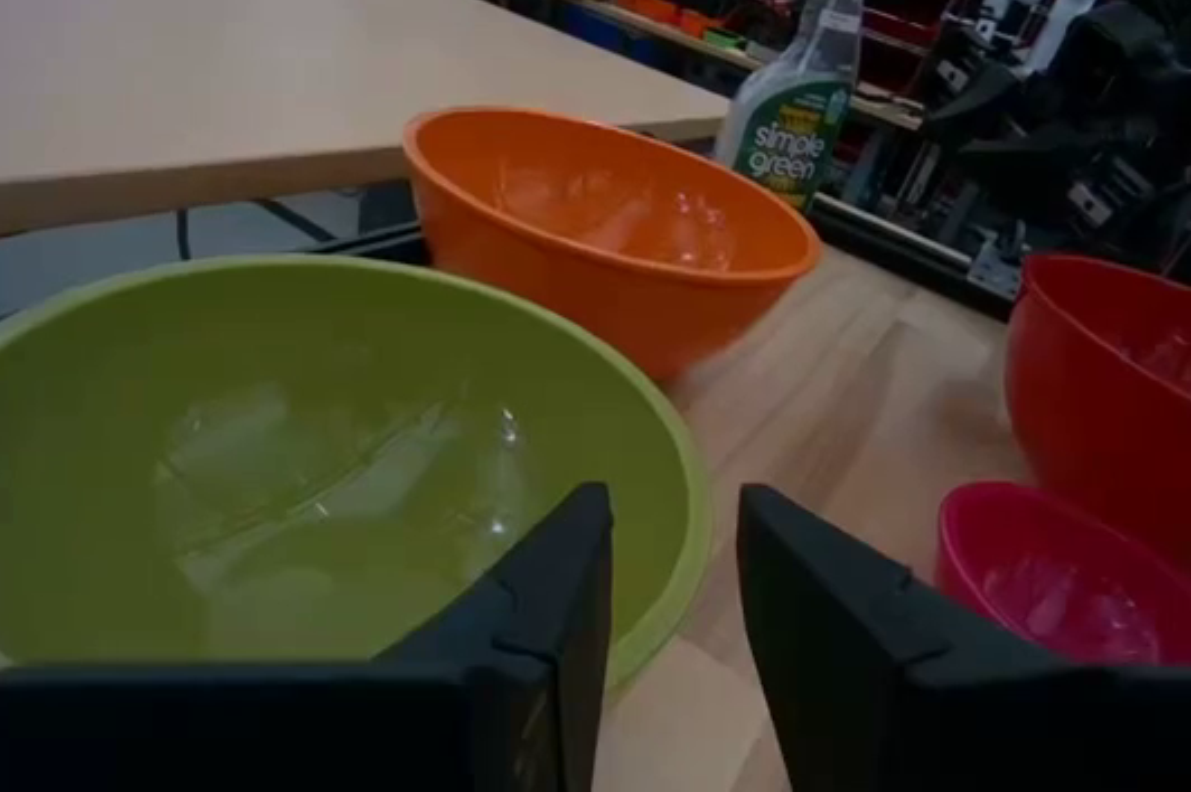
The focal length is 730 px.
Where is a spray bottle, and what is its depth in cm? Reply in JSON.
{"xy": [793, 97], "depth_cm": 59.8}
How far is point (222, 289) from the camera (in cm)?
23.9
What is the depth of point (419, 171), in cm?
31.9
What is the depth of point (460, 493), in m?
0.274
